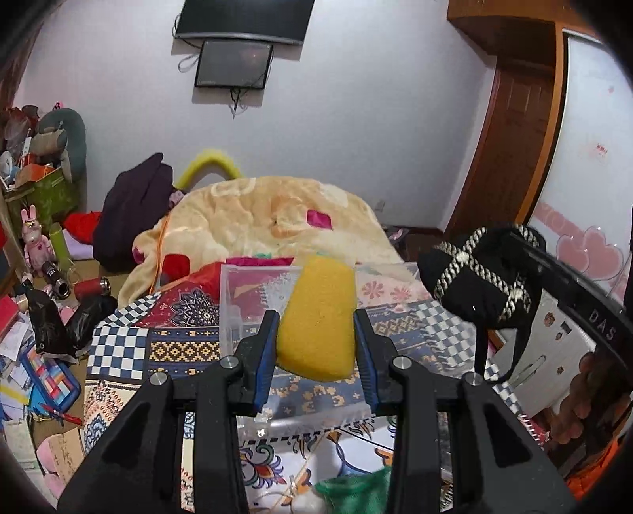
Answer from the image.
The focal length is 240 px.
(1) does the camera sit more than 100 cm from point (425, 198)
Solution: Yes.
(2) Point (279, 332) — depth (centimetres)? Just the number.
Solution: 10.4
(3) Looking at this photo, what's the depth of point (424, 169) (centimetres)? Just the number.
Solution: 182.2
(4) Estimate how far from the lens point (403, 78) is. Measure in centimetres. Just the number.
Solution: 129.4
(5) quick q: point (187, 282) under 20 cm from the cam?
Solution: No.
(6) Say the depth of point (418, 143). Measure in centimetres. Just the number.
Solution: 165.1
